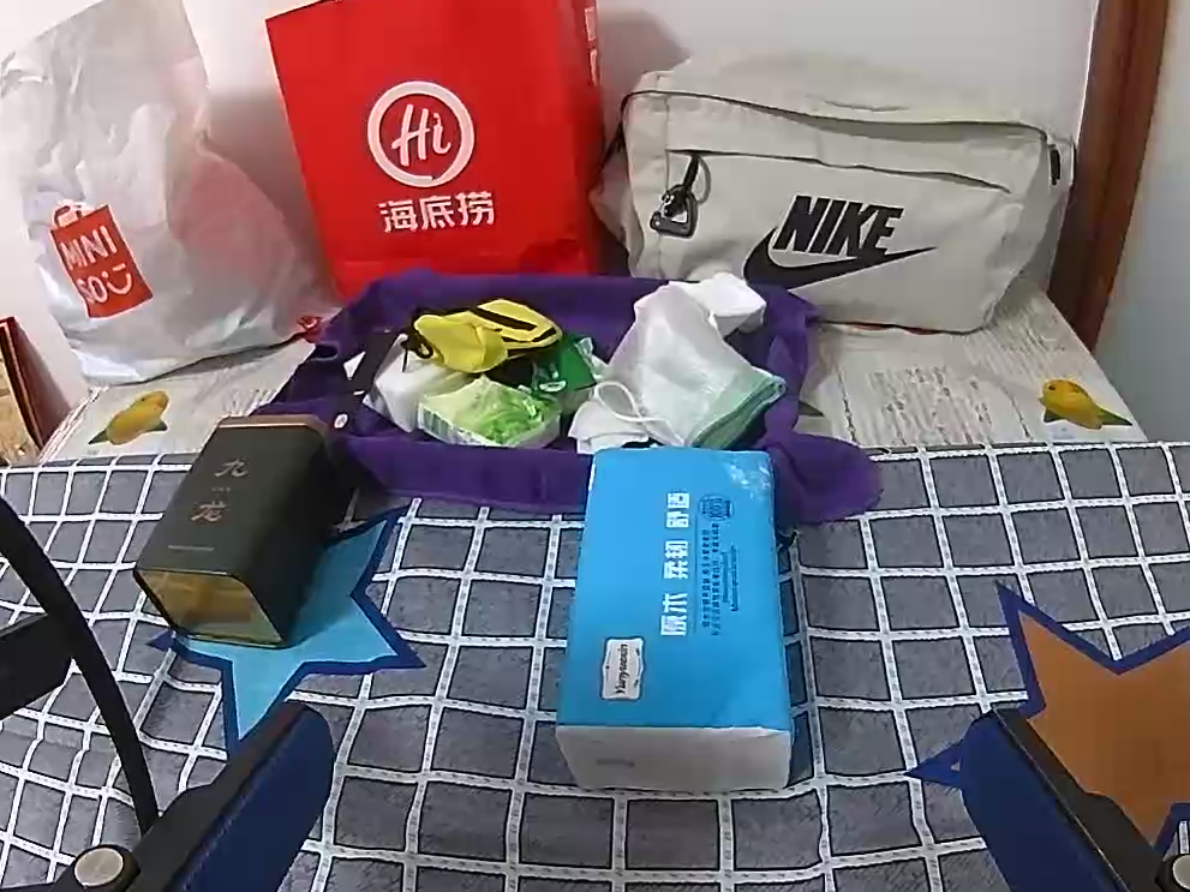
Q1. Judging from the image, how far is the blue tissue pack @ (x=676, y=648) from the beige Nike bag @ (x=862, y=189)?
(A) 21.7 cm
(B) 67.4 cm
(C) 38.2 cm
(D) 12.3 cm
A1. C

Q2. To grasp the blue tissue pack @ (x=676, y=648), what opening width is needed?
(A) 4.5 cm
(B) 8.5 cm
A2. B

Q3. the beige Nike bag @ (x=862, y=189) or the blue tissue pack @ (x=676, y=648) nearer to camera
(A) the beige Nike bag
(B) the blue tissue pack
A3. B

